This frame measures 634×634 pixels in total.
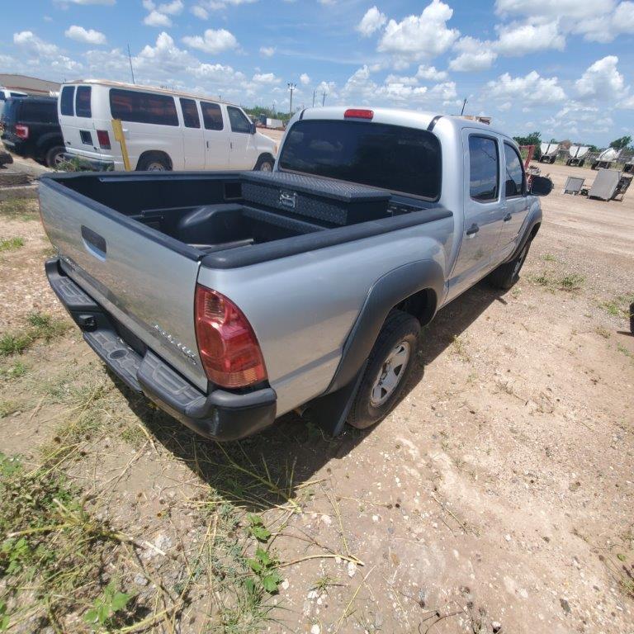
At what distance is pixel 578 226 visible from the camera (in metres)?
10.4

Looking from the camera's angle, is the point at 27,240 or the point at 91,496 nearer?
the point at 91,496

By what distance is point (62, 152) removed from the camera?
927 centimetres

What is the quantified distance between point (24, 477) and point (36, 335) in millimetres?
1535

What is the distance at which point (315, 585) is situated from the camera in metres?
1.79

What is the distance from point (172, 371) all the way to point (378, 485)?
142 cm

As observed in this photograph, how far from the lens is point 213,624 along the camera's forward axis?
63.4 inches

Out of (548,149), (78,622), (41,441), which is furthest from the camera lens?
(548,149)

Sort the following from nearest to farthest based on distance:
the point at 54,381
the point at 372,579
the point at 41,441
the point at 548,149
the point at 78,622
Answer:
the point at 78,622 < the point at 372,579 < the point at 41,441 < the point at 54,381 < the point at 548,149

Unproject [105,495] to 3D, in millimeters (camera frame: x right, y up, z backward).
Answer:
(-1161, -980, -2076)

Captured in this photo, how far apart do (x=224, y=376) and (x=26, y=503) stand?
140 cm

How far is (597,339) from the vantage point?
4379 millimetres

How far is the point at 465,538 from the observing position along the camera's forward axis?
2.08 m

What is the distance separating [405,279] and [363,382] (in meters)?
0.68

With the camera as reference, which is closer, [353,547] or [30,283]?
[353,547]

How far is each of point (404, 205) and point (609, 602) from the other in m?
2.59

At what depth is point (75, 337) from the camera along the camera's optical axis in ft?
10.7

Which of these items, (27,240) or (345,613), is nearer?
(345,613)

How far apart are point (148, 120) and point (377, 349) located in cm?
784

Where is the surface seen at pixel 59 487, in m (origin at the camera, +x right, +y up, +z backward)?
(-1.41, -0.93, -2.07)

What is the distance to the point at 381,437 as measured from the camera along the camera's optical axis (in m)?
2.70

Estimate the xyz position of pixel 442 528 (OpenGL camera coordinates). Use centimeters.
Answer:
(70, -119, -212)

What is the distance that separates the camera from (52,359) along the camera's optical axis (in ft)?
9.77
